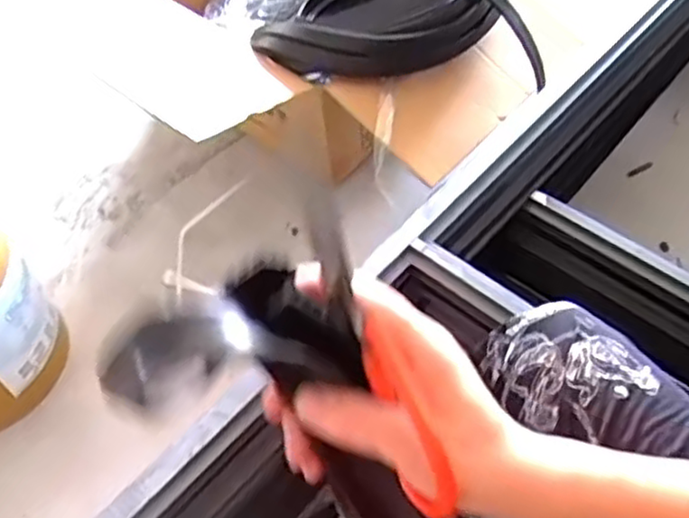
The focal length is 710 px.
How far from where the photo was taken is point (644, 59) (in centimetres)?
96.9

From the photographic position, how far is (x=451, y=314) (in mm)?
774

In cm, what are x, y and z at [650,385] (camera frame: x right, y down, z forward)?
(21.7, 9.0, 49.4)

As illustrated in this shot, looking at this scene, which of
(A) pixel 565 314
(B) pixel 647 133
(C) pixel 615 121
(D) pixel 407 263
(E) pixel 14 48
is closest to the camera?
(A) pixel 565 314

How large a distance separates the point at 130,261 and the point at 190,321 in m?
1.065

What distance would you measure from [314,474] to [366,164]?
0.969 m

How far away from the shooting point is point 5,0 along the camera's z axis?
1.617 meters

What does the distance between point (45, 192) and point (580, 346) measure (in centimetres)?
125.7

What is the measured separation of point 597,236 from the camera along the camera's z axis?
2.781 ft

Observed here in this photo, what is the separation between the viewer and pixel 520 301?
716 millimetres

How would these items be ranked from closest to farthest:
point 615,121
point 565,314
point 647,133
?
1. point 565,314
2. point 615,121
3. point 647,133

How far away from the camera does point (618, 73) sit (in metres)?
0.940

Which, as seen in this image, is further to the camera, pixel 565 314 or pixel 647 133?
pixel 647 133

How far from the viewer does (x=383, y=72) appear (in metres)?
1.146

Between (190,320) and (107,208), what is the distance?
114.9 centimetres

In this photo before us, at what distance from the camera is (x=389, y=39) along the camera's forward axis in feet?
3.582

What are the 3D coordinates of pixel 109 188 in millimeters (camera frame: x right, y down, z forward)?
(-450, -136, 1379)

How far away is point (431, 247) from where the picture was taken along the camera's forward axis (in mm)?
764

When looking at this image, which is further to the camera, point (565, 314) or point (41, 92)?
point (41, 92)

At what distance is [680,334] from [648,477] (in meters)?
0.560

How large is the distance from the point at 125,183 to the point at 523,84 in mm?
776

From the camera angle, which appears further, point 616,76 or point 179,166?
point 179,166

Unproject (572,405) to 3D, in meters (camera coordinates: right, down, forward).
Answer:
(0.161, 0.103, 0.496)
